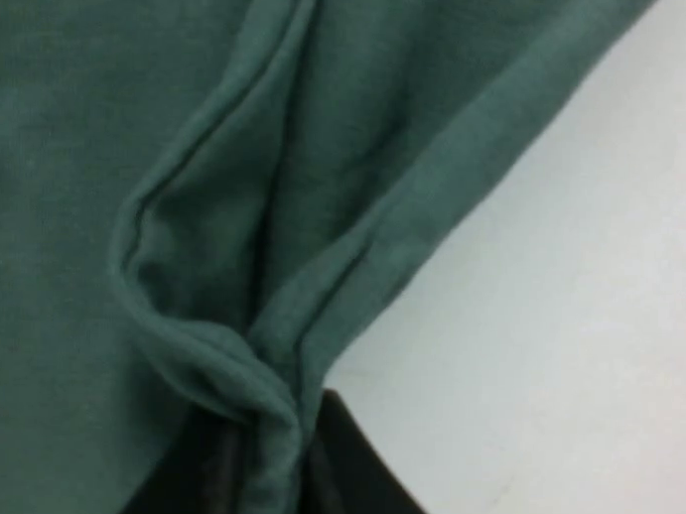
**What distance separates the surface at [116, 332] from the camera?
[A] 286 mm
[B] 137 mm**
[B]

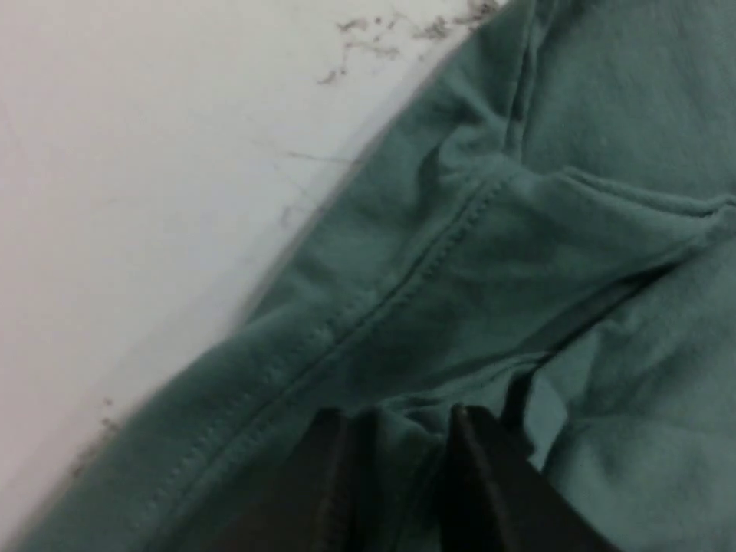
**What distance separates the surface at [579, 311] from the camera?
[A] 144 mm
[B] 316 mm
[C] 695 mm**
[A]

